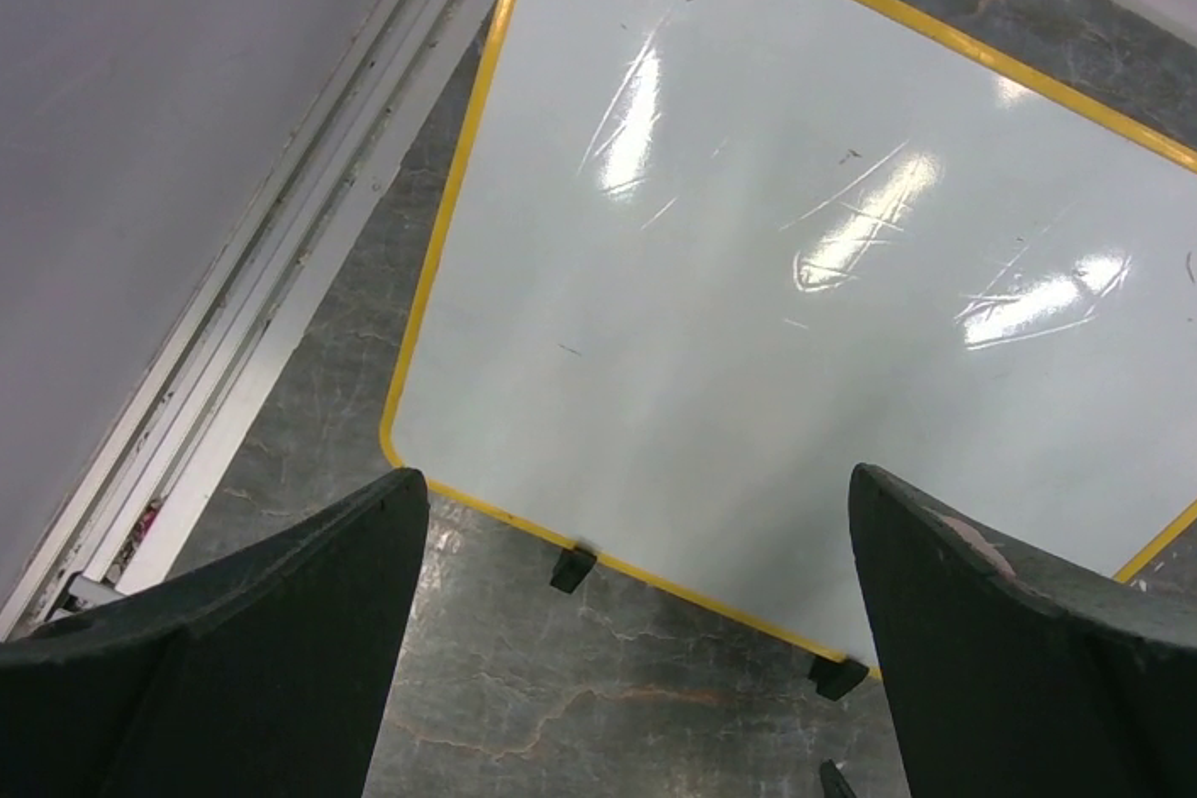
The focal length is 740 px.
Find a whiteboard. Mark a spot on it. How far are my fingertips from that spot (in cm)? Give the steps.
Where the fingertips would meet: pixel (634, 485), depth ~ 14.9 cm
Whiteboard: pixel (804, 256), depth ~ 28.6 cm
Forward = object depth - fingertip depth = 28.6 - 14.9 = 13.7 cm
Right of the fingertips ~ 6.5 cm
Down from the fingertips ~ -7.2 cm
Distance = sqrt(forward**2 + right**2 + down**2) = sqrt(13.7**2 + 6.5**2 + (-7.2)**2) = 16.8 cm
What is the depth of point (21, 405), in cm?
34.3
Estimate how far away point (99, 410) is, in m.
0.391
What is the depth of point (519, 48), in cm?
26.5
